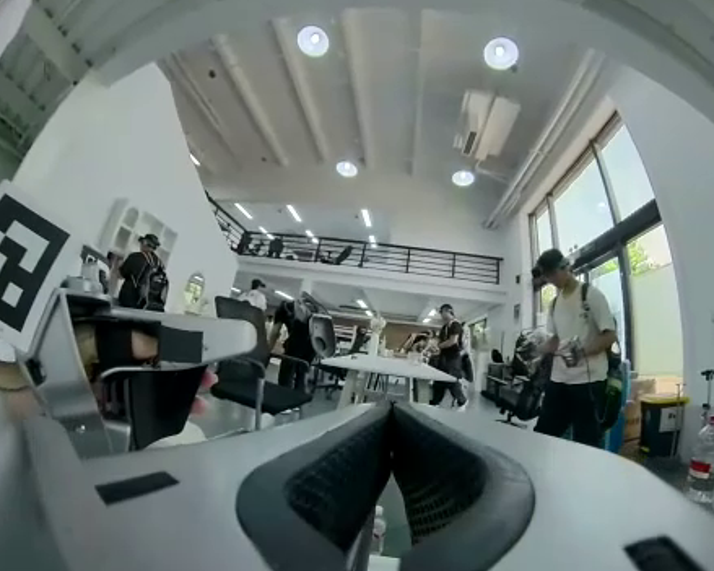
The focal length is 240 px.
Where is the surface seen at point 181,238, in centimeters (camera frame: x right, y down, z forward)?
(-257.5, -67.1, 327.4)

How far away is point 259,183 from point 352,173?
10.647 feet

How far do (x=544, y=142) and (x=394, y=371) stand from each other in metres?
4.386

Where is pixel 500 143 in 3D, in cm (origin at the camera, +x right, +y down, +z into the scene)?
(260.4, -270.5, 374.7)

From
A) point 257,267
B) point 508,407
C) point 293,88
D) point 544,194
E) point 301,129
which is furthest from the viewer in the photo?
point 257,267

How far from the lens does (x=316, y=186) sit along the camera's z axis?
6.579 m

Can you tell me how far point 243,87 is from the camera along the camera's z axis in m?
4.408

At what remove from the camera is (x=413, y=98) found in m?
4.193

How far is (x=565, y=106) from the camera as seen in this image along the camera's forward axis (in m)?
2.267

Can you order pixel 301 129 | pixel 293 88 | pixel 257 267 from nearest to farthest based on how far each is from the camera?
pixel 293 88
pixel 301 129
pixel 257 267

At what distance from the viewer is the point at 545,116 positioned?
10.089ft

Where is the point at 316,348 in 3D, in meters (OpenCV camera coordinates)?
(-0.376, 0.572, 2.211)

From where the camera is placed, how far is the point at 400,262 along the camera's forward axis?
590.7 cm

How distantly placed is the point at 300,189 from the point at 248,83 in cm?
296.1

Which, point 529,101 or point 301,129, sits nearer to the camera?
point 529,101

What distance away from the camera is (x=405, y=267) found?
5828 millimetres

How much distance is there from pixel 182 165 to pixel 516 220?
20.363 feet

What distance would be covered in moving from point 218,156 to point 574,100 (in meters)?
8.747

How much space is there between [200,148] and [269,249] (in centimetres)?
382.5

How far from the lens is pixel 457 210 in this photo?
5.744 metres

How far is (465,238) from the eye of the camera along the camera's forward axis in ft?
18.237

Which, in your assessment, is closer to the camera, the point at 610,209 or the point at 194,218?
the point at 610,209
